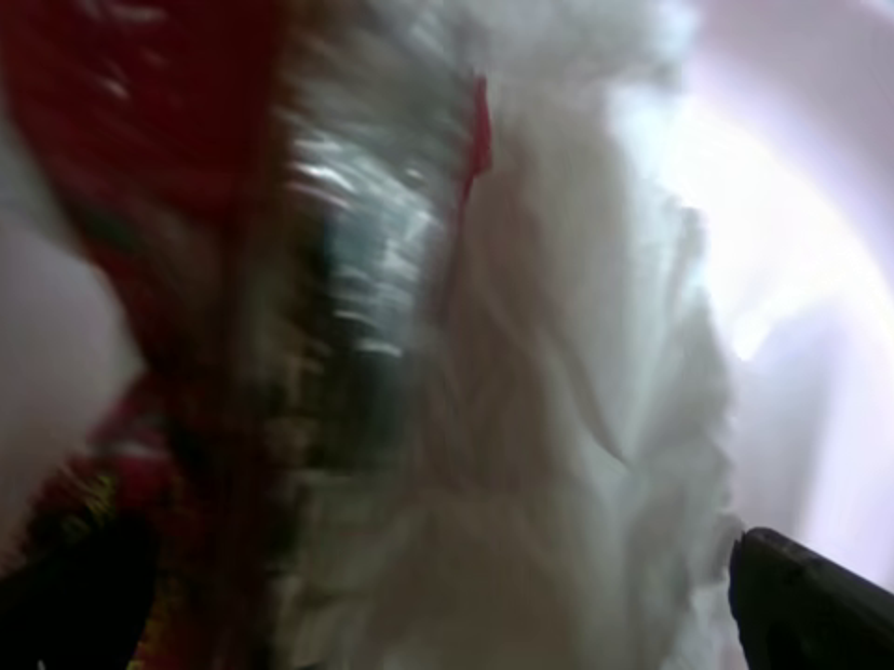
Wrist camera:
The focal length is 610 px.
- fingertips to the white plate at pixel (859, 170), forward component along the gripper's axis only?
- 1.0 inches
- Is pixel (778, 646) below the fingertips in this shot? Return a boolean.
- true
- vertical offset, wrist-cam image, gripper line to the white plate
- up: 2.1 inches
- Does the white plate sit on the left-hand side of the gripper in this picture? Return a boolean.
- false
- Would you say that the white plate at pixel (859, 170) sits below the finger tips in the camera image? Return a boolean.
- false
